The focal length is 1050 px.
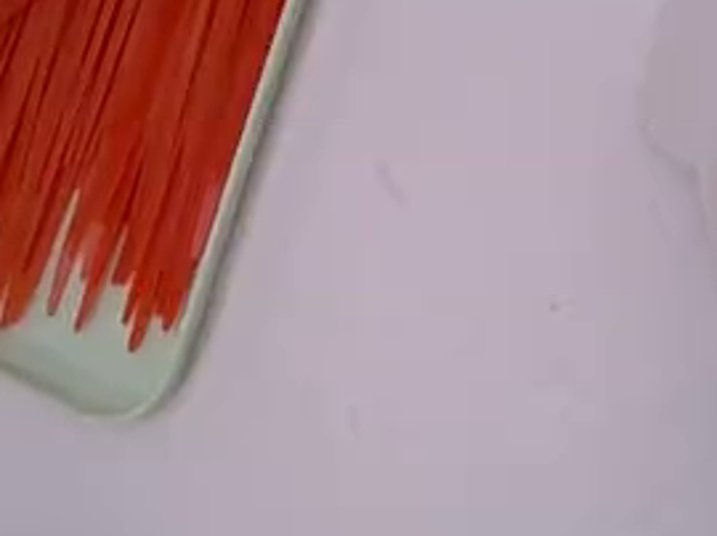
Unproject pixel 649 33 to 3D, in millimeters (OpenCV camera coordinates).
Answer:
(94, -76, 330)

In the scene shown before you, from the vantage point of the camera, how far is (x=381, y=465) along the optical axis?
14.09 inches

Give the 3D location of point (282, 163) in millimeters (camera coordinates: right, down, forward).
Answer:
(-27, -39, 383)

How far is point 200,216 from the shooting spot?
15.29 inches

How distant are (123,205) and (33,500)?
0.401ft

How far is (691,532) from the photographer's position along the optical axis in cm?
31.4

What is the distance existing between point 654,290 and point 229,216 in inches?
6.09

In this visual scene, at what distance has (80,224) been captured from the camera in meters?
0.413

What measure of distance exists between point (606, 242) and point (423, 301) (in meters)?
0.065

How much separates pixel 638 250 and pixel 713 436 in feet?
0.199

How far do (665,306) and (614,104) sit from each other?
6.7 cm

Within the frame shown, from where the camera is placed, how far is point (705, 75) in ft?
0.922

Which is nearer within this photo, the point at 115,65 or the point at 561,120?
the point at 561,120

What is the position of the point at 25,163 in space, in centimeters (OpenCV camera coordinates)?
(-13.6, -4.3, 42.8)

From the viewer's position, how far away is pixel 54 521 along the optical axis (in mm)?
413

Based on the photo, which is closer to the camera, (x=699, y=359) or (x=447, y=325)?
(x=699, y=359)

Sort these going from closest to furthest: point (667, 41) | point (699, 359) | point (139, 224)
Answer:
1. point (667, 41)
2. point (699, 359)
3. point (139, 224)

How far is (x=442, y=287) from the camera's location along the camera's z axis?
0.353m

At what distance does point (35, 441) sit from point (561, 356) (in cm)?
21.5

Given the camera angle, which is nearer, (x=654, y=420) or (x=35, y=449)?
(x=654, y=420)

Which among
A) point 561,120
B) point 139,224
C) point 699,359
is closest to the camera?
point 699,359

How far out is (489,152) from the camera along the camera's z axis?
0.350 metres

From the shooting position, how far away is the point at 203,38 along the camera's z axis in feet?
1.293
